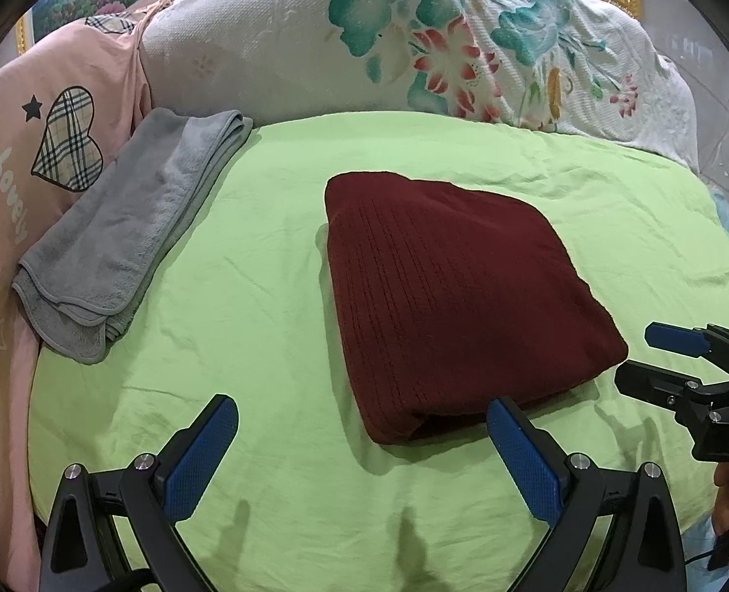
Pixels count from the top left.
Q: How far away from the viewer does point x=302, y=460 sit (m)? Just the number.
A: 0.198
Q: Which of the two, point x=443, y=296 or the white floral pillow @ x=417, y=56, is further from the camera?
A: white floral pillow @ x=417, y=56
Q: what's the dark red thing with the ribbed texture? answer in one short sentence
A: it's a folded piece of knitted fabric, probably some clothing.
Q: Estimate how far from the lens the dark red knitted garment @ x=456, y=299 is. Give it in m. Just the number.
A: 0.198
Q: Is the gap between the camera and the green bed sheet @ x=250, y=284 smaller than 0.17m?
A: No
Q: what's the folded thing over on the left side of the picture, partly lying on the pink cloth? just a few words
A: a grey towel
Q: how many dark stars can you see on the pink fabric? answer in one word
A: one
